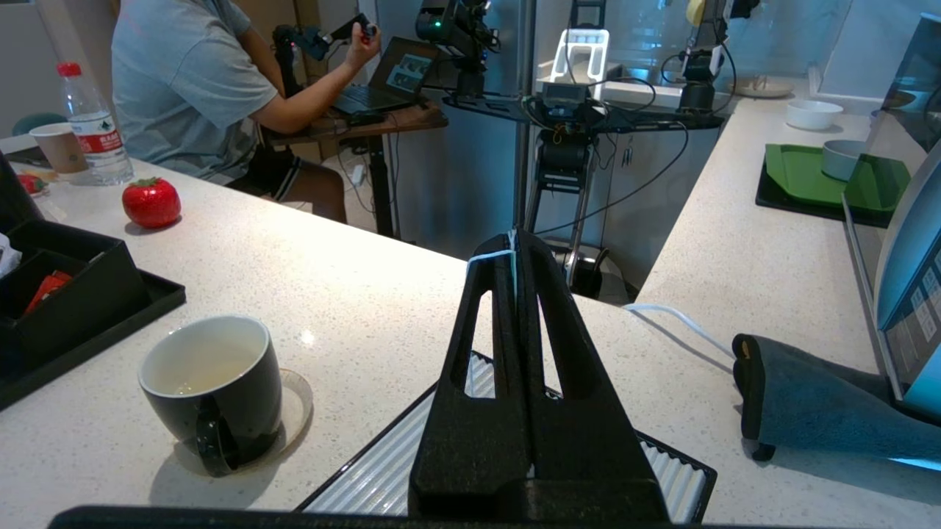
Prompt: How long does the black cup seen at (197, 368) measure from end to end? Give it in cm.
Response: 12.0

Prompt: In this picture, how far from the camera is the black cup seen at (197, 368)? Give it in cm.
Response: 37.9

